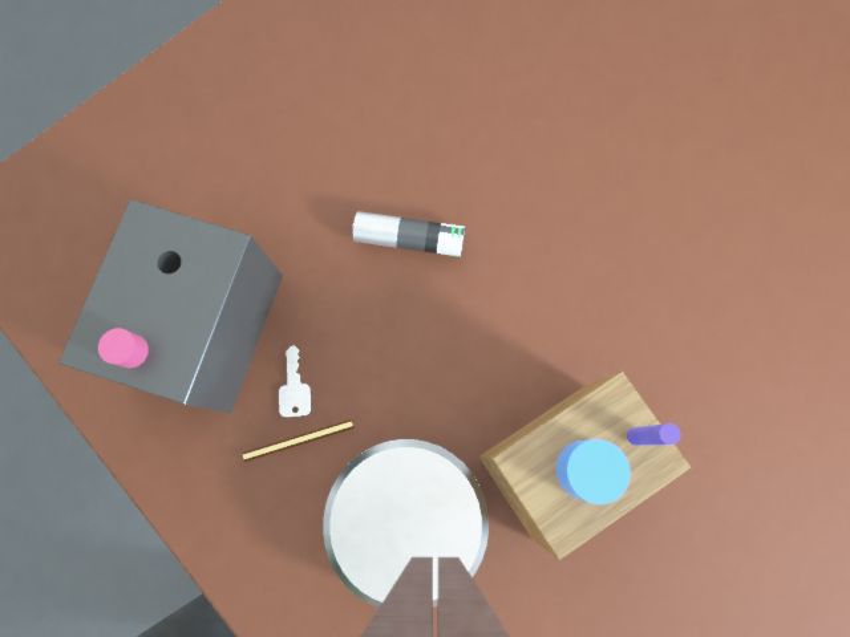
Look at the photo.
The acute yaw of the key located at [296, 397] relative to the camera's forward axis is 6 degrees.
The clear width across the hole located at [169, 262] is 1.2 cm.
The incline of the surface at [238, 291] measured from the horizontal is 90 degrees.
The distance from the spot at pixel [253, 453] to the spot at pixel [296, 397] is 3.9 cm.
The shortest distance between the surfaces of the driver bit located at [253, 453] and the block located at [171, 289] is 2.4 cm.
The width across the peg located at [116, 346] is 1.6 cm.
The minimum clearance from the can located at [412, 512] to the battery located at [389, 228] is 11.0 cm.
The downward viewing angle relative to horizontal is 78 degrees.
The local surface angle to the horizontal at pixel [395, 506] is 0 degrees.
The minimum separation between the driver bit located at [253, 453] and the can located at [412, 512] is 1.6 cm.
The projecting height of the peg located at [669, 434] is 4.1 cm.
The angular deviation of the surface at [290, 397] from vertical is 90 degrees.
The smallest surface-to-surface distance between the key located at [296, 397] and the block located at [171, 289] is 1.9 cm.
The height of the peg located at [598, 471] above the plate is 2.3 cm.
